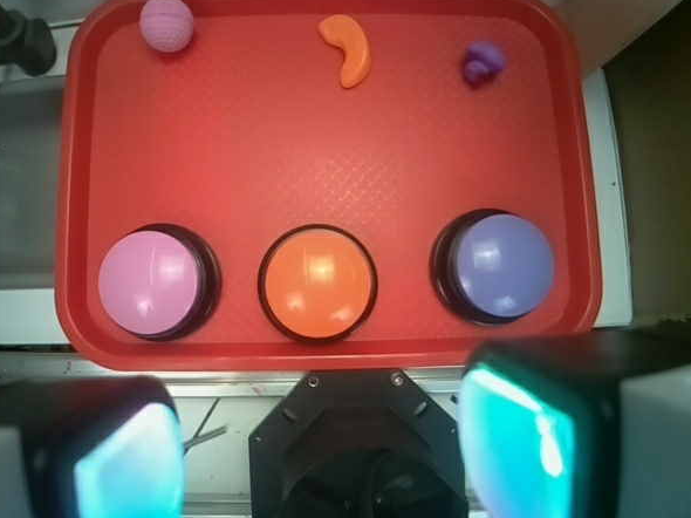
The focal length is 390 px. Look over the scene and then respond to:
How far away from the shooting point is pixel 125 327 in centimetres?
25.5

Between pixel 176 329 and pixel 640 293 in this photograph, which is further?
pixel 640 293

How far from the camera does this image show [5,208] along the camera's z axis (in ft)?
0.938

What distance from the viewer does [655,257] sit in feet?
0.973

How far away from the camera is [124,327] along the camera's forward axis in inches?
10.05

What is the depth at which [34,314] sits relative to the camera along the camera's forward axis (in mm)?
281

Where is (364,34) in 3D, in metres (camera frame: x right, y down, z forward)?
(0.017, -0.186, 0.315)

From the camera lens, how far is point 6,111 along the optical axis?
292 mm

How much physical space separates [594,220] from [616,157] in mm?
74

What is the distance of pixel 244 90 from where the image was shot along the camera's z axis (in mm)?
305

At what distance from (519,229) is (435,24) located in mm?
189

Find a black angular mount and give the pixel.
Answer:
(348, 444)

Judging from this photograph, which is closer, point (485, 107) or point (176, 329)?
point (176, 329)

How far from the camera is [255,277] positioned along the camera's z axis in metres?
0.293

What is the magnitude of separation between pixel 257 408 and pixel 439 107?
0.278m

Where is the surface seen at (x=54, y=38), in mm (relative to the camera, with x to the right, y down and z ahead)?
(-255, -195, 303)

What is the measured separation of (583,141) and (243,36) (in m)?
0.286
